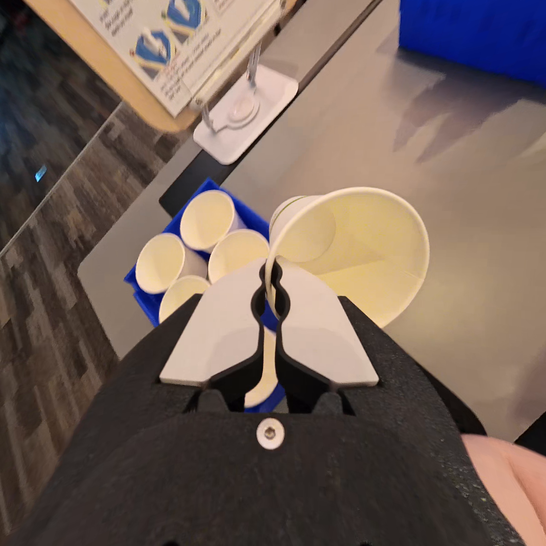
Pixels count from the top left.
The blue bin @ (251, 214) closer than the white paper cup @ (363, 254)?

No

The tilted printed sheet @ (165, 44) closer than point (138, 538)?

No

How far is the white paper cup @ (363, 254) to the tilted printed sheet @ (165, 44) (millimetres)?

400 mm

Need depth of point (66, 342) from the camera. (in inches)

62.9 in

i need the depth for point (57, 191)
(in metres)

2.170 m

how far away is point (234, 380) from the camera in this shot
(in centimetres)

6.8 cm

